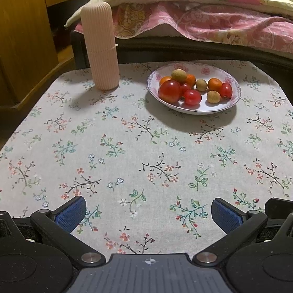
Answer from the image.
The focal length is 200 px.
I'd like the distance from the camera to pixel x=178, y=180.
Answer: 0.259 meters.
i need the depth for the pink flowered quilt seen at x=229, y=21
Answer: 0.349 meters.
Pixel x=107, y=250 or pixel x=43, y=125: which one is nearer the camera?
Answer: Pixel x=107, y=250.
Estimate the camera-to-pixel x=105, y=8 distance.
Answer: 0.283 meters.
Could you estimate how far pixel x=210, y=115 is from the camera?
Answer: 0.341 meters.
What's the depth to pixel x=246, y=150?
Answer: 0.282 meters.
